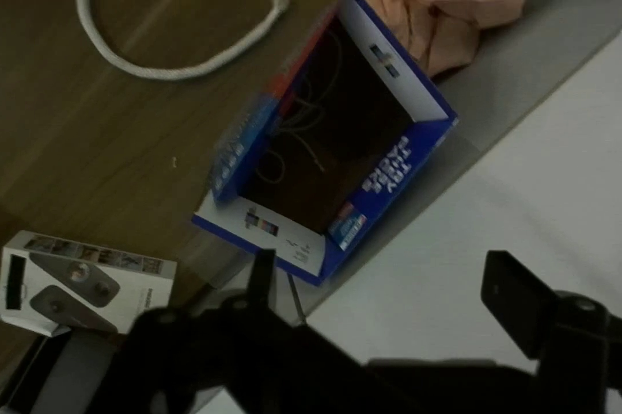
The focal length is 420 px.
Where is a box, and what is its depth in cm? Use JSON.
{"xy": [327, 144], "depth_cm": 65.5}
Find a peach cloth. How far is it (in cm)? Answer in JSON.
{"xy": [435, 26], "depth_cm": 61.0}
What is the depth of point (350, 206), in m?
0.516
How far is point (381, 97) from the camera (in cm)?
63.7
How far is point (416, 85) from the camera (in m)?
0.427
